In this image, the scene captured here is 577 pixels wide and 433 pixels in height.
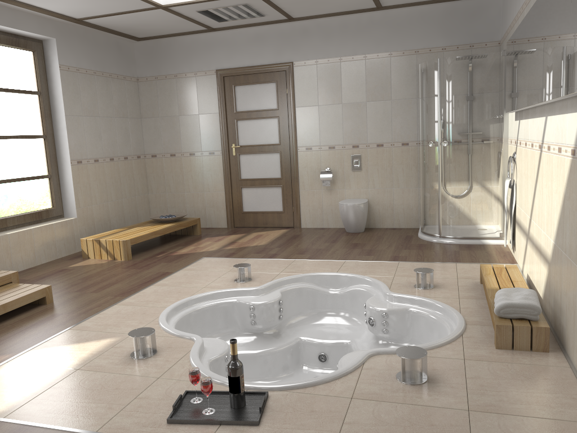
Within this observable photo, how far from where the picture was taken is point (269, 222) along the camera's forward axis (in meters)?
6.78

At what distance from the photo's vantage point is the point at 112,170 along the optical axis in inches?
255

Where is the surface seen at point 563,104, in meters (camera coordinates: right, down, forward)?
(1.45, -0.59, 2.63)

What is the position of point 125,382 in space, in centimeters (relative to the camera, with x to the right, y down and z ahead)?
(-82, 84, 253)

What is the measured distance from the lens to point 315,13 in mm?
5807

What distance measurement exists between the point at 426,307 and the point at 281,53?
4.08 m

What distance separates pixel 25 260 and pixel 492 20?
5.66 metres

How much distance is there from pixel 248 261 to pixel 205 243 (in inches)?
47.2

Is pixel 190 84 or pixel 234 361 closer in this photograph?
pixel 234 361

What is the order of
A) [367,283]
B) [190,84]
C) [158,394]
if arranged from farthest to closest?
[190,84], [367,283], [158,394]

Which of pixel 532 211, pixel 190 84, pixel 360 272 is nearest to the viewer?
pixel 532 211

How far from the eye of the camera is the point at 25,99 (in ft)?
17.6

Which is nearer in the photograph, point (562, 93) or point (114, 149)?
point (562, 93)

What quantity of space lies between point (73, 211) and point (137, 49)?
2.53 m

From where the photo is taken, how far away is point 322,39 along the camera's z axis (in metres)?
6.17

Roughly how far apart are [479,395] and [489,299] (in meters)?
0.96

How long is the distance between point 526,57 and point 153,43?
509cm

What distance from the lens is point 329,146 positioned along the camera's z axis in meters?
6.35

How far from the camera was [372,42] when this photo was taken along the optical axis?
19.7 feet

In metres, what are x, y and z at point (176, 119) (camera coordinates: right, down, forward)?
(-1.55, -1.35, 6.92)

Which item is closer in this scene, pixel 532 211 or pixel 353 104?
pixel 532 211

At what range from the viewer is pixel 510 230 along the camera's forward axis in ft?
15.9

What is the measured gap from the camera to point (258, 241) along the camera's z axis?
590 cm
